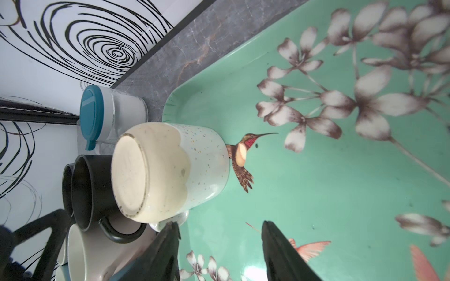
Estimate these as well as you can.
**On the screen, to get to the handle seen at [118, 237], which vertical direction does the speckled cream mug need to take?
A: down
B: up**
A

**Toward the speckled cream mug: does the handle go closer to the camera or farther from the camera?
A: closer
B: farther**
A

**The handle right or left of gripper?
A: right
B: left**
B

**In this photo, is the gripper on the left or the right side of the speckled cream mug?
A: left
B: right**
B

